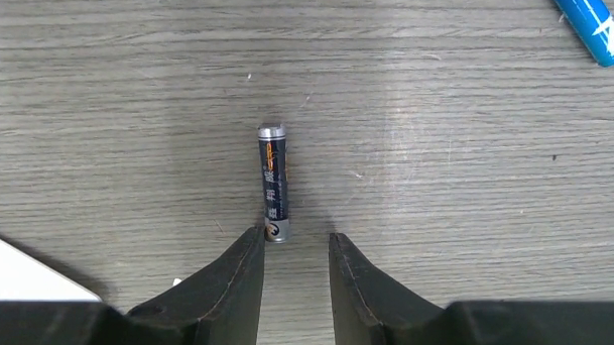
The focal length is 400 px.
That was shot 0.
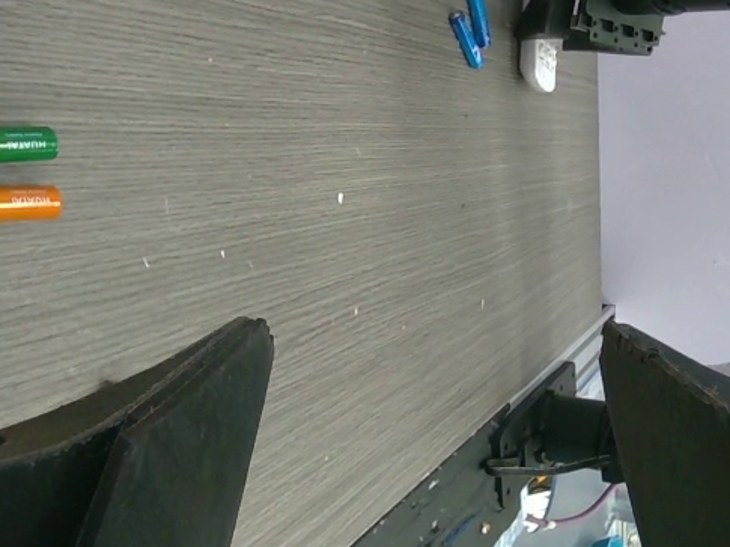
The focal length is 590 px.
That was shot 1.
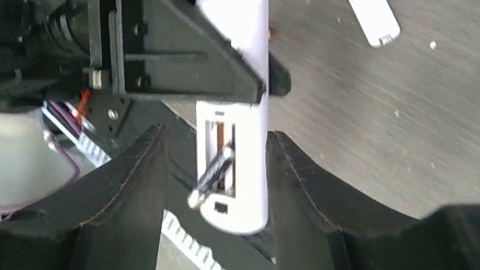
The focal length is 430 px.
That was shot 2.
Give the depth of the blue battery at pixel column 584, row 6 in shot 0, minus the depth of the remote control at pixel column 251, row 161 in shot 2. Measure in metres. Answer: -0.106 m
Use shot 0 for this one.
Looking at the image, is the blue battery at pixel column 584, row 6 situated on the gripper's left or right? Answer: right
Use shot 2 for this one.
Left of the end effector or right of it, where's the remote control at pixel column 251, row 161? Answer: right
